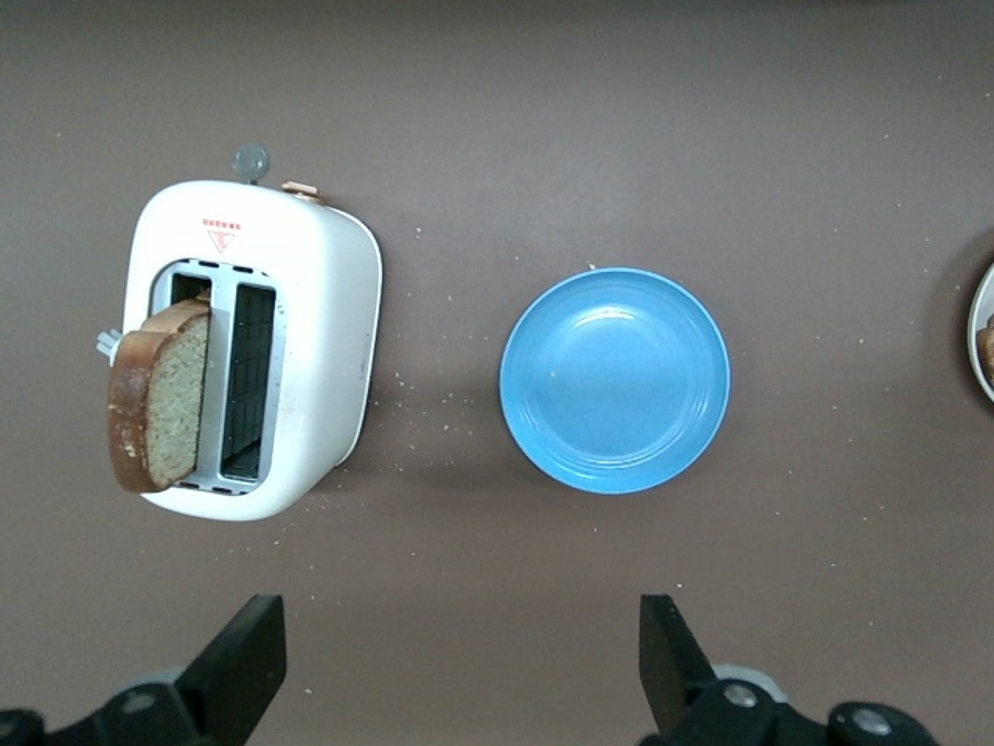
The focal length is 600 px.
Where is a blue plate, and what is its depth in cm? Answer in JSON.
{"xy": [615, 376], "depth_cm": 53.7}
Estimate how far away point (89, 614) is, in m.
0.584
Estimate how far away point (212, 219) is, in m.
0.367
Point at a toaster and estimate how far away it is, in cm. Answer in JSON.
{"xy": [288, 268], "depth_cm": 37.2}
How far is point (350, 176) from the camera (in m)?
0.518
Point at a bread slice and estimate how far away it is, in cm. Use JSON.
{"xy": [160, 361], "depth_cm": 32.6}
